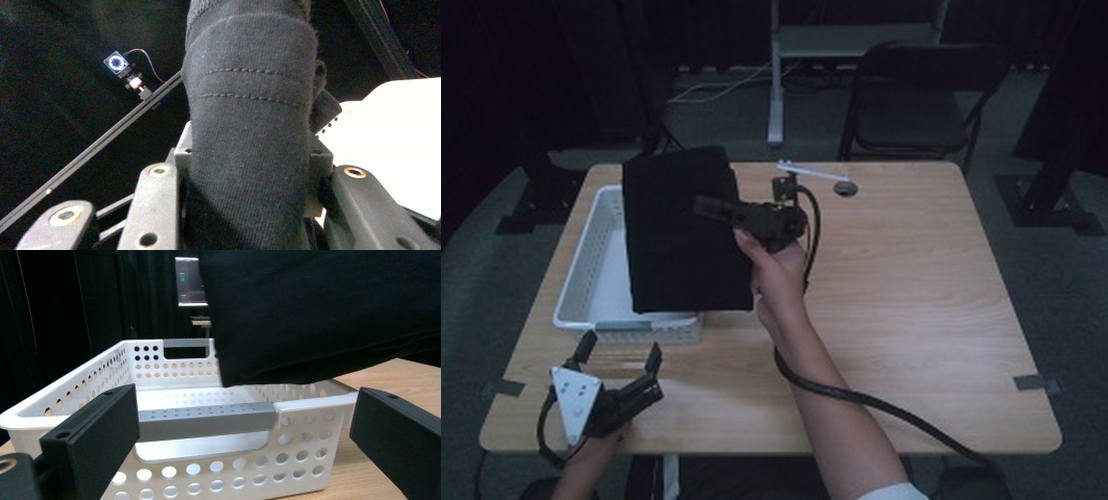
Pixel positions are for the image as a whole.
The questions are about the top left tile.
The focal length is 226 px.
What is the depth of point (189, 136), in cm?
9.4
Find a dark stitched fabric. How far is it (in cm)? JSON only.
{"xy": [251, 130], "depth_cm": 6.5}
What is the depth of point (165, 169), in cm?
7.9
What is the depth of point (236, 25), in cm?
6.9
